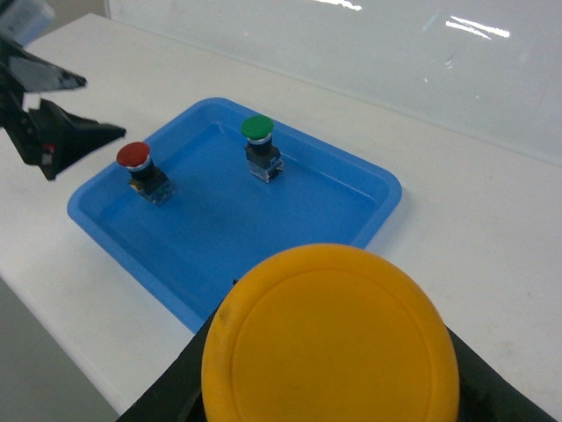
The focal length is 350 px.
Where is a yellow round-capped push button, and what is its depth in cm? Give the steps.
Location: (325, 336)
Edge pixels: (208, 333), (447, 333)
Size in pixels = 447 − 208 = 239 px
Physical size ≈ 4.3 cm
Depth = focal length × physical size / size in pixels = 350 × 4.3 / 239 = 6.3 cm
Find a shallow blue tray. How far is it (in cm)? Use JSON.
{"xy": [225, 220], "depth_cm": 40.8}
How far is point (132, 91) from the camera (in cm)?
61.0
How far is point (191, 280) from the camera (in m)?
0.365
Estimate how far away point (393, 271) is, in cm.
6.6
